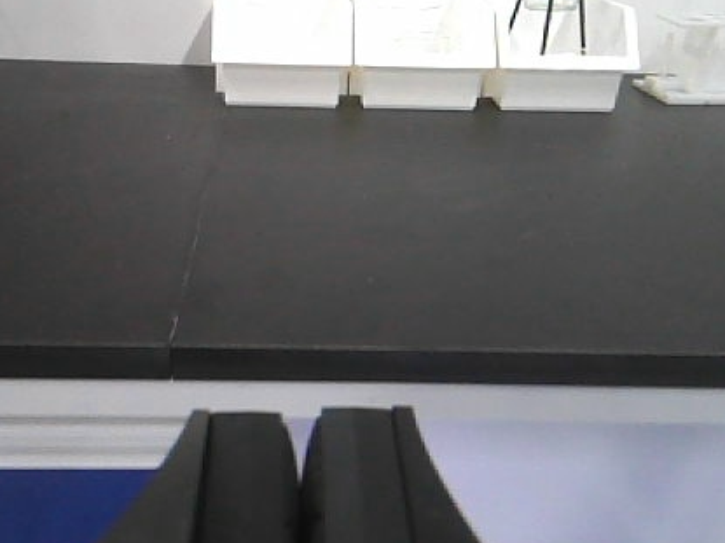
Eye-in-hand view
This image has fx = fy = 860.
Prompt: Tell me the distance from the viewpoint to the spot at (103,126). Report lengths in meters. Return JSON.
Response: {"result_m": 0.851}

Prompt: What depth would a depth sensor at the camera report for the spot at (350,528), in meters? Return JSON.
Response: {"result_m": 0.093}

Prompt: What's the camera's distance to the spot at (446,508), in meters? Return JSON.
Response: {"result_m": 0.099}

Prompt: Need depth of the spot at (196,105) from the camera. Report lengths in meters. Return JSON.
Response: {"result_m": 0.944}

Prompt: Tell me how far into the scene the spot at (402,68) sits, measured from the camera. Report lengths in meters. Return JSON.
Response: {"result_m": 0.936}

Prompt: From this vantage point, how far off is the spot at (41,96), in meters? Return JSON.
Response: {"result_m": 0.945}

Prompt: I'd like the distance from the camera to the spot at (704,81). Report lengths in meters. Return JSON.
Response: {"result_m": 1.062}

